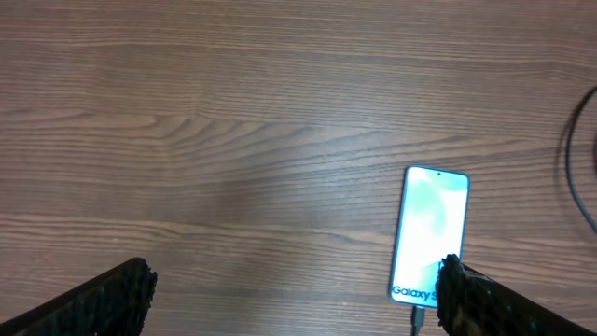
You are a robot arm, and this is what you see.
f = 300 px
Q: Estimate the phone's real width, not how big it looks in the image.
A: My estimate is 7.6 centimeters.
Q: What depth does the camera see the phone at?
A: It's about 35.0 centimeters away.
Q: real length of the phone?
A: I'd put the phone at 15.7 centimeters.
